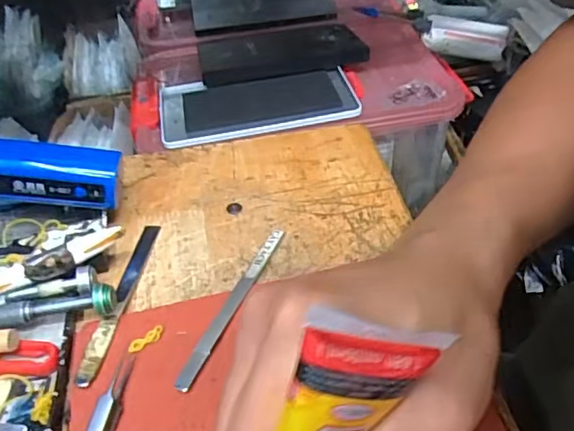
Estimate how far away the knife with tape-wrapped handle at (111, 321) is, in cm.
34.2
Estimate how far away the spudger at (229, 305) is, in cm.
33.5
